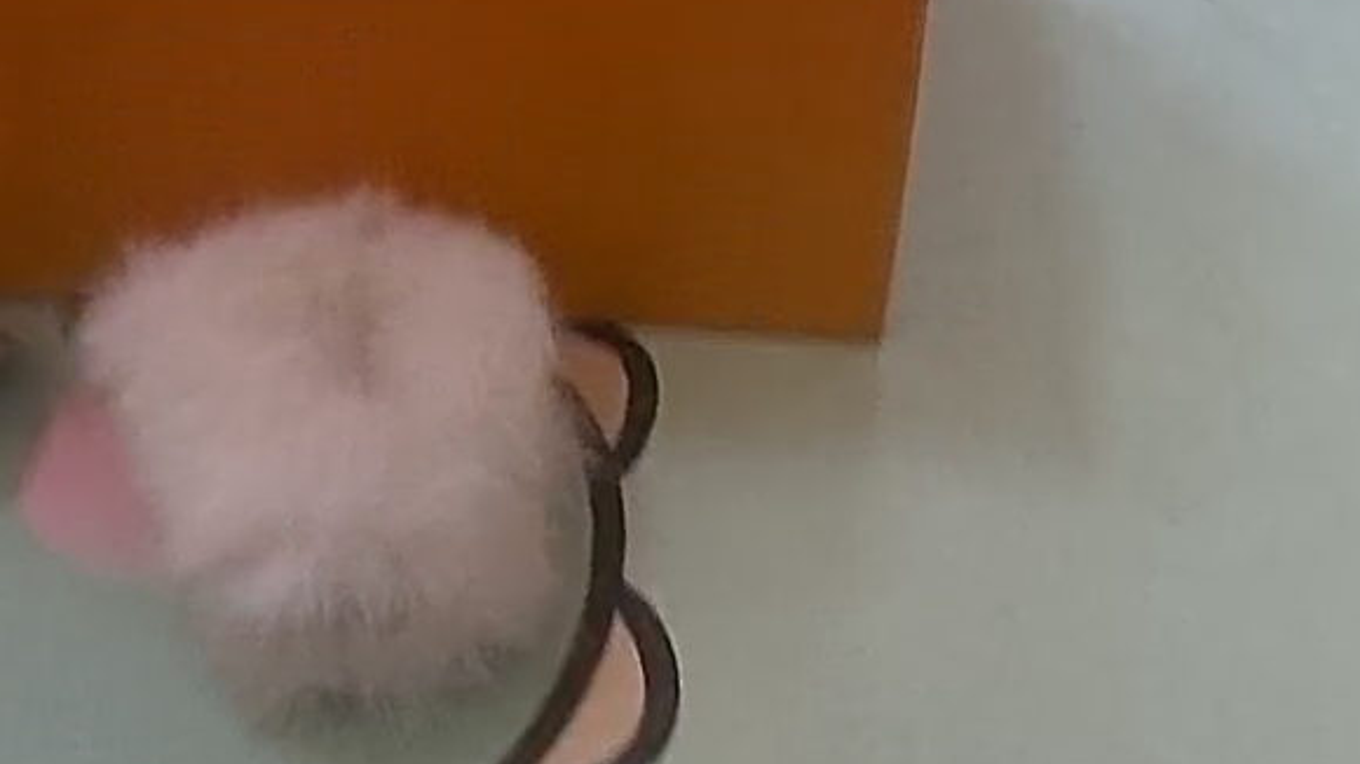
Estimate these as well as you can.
**With the gripper at the image centre, which of its sides is more likely to bump the cream fluffy pom-pom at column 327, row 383, right or left?**
left

**Which side border of the image, left or right, has less space between it and the cream fluffy pom-pom?**
left

